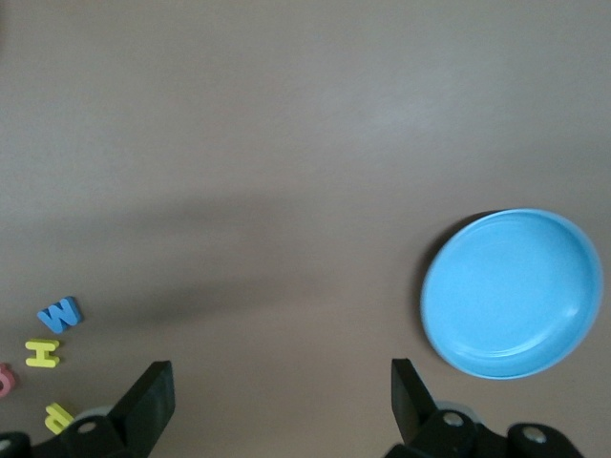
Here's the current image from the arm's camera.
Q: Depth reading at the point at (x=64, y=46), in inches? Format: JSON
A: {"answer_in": 14.2}
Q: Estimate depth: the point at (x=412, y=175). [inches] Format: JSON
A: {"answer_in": 15.5}
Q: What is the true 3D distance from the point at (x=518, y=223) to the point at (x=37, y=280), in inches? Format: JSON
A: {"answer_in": 21.0}
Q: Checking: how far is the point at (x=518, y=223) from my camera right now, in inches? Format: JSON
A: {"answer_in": 15.9}
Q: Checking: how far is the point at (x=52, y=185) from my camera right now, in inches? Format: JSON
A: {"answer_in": 15.1}
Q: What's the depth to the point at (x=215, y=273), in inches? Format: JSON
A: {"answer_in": 16.0}
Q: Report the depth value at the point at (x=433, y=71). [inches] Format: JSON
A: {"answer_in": 14.8}
